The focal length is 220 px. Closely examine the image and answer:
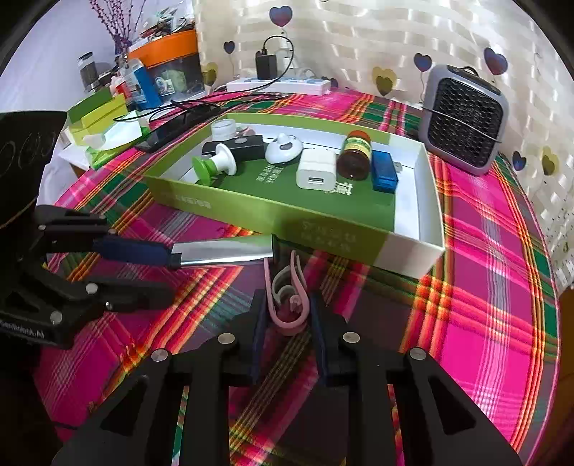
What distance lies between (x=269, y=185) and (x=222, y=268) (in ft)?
0.286

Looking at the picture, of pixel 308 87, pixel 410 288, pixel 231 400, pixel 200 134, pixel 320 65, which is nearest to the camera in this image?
pixel 231 400

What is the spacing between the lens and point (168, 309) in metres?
0.126

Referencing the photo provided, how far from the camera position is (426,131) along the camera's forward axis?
0.704 feet

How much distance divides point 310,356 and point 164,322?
0.093 meters

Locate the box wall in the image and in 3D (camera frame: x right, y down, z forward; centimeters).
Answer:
[323,233], at (2.3, -0.4, 13.2)

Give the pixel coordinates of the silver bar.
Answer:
(222, 253)

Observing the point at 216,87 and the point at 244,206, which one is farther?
the point at 216,87

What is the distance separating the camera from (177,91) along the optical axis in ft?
1.535

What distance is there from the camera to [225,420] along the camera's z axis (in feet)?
0.155

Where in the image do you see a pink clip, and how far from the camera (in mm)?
(287, 301), 120 mm

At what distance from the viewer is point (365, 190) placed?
18.4 cm

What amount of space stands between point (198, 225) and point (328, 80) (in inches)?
18.05

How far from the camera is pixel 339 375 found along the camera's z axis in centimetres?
6.4

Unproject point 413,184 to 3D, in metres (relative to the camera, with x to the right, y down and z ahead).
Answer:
(0.129, -0.057, 0.190)

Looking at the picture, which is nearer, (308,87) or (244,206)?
(244,206)

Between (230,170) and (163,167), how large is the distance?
0.070 meters

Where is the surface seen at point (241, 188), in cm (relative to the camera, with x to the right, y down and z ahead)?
(-3.9, -4.7, 19.2)

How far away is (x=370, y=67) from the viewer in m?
0.361

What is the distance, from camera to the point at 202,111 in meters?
0.332
